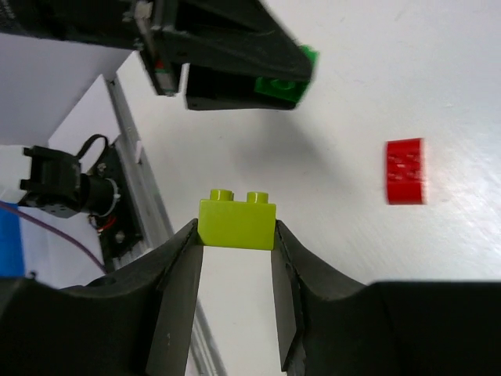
In the camera image, the red lego at column 404, row 160 is absent from which side of the green lego at column 230, row 223: left or right?
Answer: left
If the robot clears objects from left to right in the image, which does it pick first, the red lego at column 404, row 160 or the green lego at column 230, row 223?
Answer: the green lego
